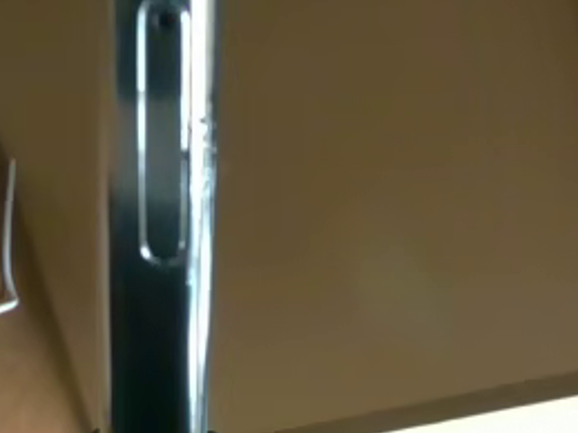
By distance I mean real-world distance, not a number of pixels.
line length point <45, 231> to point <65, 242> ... 3.1 cm
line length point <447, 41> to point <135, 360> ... 87.7 cm
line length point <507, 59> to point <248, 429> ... 55.4 cm
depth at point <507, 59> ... 89.8 cm
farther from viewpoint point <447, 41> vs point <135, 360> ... point <447, 41>
